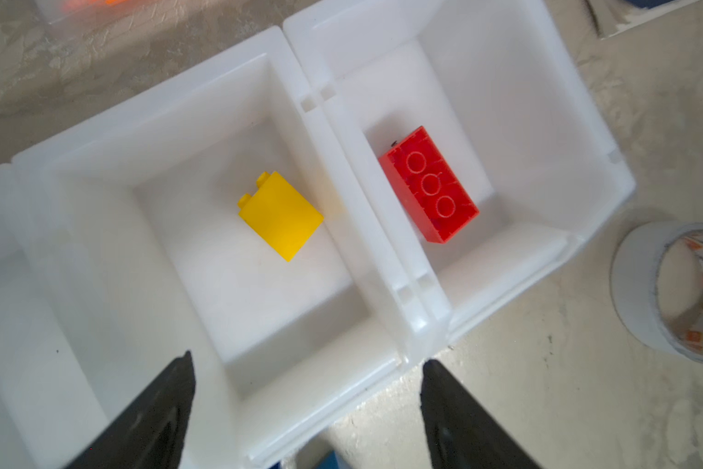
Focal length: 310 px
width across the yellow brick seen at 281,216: 38 millimeters
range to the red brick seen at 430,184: 199 millimeters
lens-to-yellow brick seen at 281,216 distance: 176 millimeters
